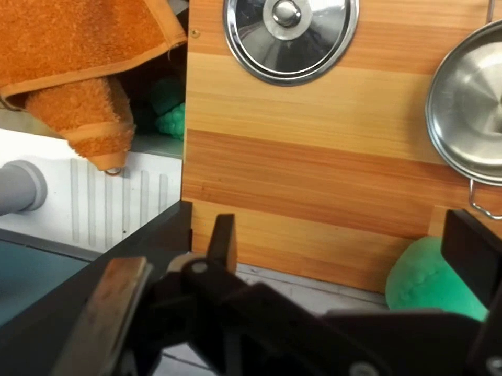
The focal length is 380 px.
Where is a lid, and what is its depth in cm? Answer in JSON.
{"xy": [288, 34], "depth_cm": 31.4}
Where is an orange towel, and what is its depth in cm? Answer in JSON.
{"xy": [54, 43], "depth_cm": 30.3}
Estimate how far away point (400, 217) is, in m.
0.344
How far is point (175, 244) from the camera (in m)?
0.343
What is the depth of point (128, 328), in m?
0.087
